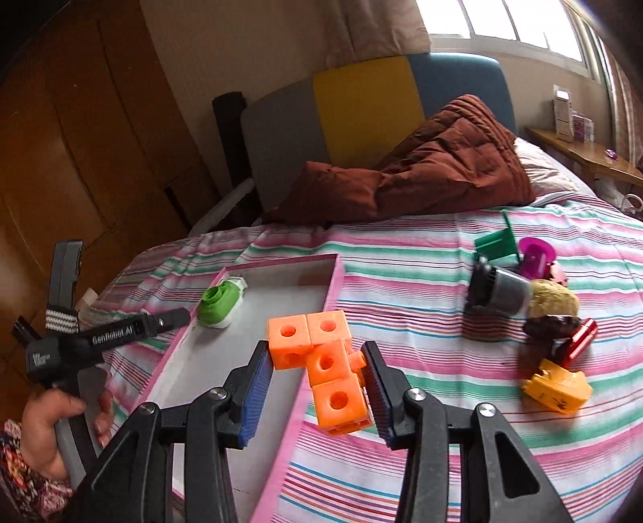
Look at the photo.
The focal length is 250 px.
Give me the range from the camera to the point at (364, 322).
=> I'd say 25.0 cm.
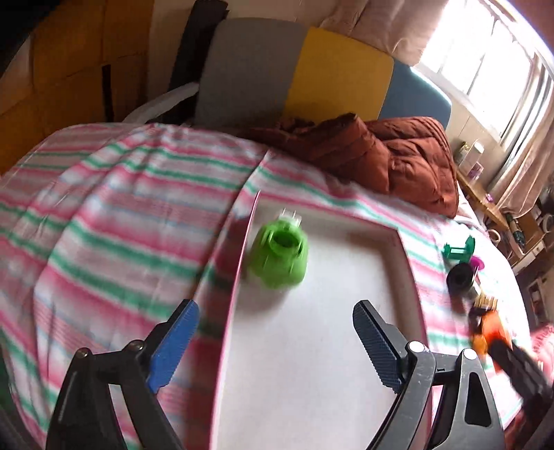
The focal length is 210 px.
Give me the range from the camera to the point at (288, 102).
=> I'd say 71.0 cm.
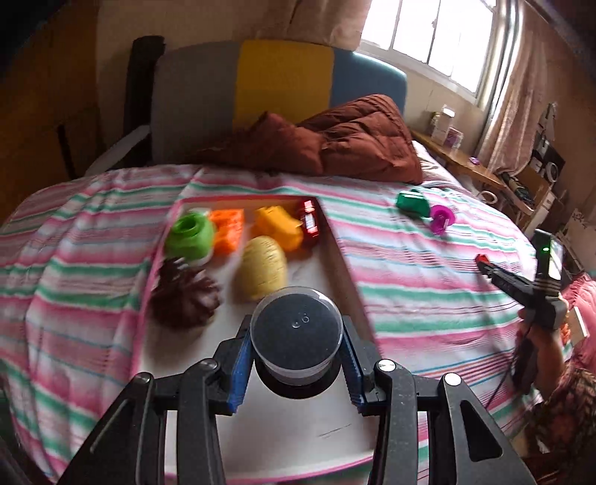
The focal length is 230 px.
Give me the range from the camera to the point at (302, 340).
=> I'd say 9.0 cm.
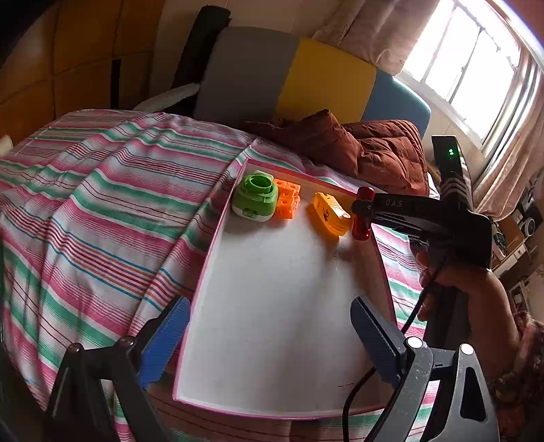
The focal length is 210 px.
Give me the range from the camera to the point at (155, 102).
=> I'd say 55.4 cm.
